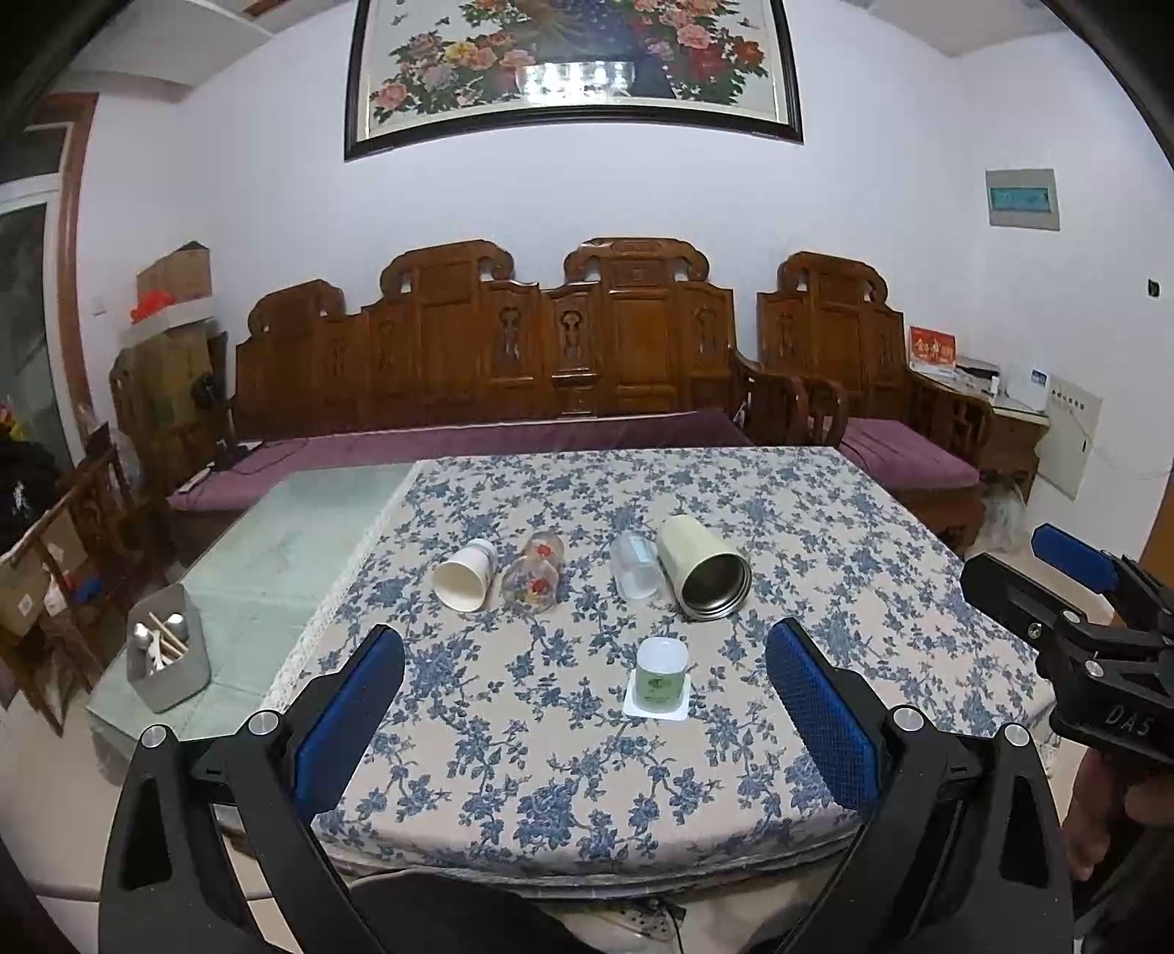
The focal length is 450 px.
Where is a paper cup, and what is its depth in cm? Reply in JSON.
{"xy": [463, 577], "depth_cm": 51.9}
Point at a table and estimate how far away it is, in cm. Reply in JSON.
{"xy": [881, 558], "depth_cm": 58.2}
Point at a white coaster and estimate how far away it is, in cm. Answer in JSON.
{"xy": [682, 711], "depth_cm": 39.4}
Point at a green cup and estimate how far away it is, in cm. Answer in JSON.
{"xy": [662, 666], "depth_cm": 37.5}
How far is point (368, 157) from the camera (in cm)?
124.3
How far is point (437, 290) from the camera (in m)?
1.47
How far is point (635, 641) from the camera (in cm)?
48.4
